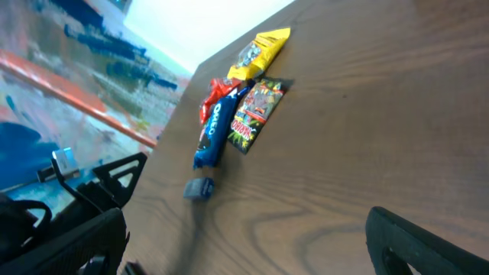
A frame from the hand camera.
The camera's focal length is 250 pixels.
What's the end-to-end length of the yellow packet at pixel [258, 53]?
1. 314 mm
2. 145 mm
2
